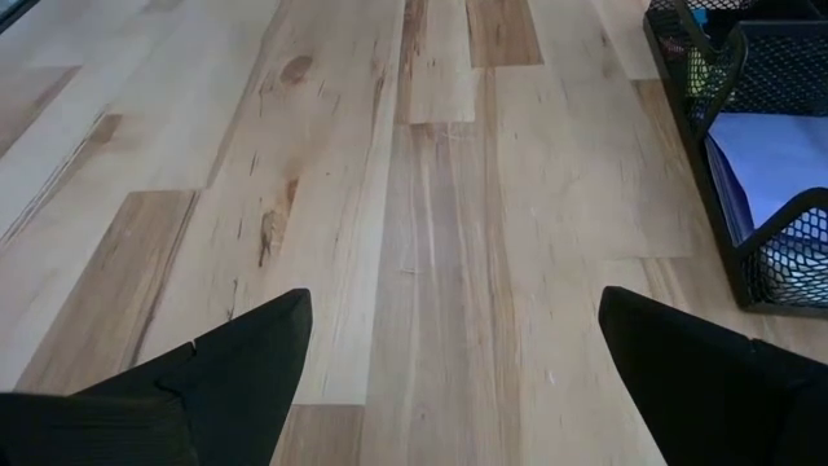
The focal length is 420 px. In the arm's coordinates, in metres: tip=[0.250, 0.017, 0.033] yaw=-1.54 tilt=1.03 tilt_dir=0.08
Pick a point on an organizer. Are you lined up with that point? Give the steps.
Organizer: pixel (740, 51)
Where the gripper would land if lowered vertically: (462, 372)
Error right in the picture ≈ 0.113 m
Error up in the picture ≈ 0.105 m
Picture right, in the arm's axes = (cos(yaw), sin(yaw)) = (cos(-1.54), sin(-1.54)) = (0.031, -1.000)
Picture up, in the arm's axes = (-sin(yaw), cos(yaw)) = (1.000, 0.031)
Move = error right * picture right + error up * picture up = 0.113 * (0.031, -1.000) + 0.105 * (1.000, 0.031) = (0.109, -0.110) m
Target = tip + move = (0.250, 0.017) + (0.109, -0.110) = (0.359, -0.093) m
Distance to move = sqrt(0.109^2 + (-0.110)^2) = 0.155 m
Lined up (within 0.02 m)? 0.155 >= 0.02, so no
